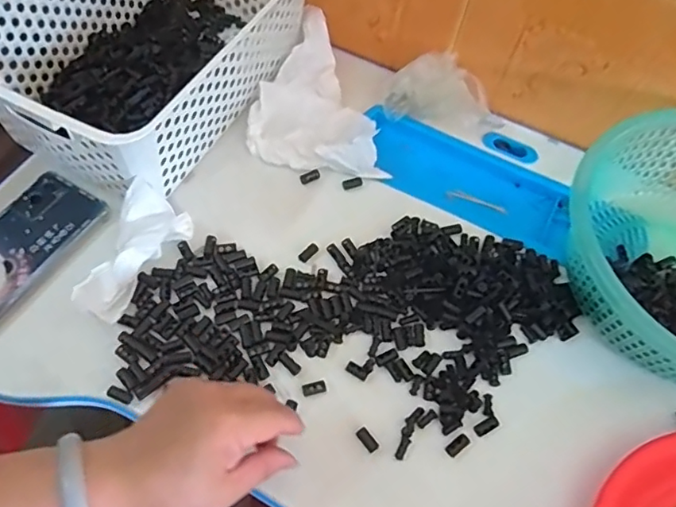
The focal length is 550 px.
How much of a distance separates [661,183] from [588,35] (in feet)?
0.526

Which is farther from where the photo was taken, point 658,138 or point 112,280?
point 658,138

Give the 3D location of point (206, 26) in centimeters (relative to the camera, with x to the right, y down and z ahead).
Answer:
(-15.2, -26.1, 62.5)

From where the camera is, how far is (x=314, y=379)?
0.429m

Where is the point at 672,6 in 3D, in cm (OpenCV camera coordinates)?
(26.9, -19.9, 45.8)

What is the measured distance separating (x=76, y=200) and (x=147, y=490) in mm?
281

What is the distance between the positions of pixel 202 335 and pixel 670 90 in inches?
18.22

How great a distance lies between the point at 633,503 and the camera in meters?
0.405

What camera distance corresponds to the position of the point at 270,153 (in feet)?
1.760

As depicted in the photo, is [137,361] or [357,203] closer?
[137,361]

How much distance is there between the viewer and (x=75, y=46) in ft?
1.818

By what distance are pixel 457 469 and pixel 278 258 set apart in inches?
8.63

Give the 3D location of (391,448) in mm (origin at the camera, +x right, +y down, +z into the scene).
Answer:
(39, 145, 410)

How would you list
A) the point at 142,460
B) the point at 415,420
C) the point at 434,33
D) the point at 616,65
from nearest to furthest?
the point at 142,460 → the point at 415,420 → the point at 616,65 → the point at 434,33

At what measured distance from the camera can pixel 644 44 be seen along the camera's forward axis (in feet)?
1.607

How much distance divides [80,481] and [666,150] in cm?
54.4

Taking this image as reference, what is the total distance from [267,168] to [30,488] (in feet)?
1.091

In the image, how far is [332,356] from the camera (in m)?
0.439

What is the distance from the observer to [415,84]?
21.64 inches

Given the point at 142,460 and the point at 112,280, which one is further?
the point at 112,280

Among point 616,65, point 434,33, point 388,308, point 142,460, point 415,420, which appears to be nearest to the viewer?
point 142,460

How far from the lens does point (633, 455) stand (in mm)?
409

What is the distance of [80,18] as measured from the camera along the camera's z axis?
0.550 meters
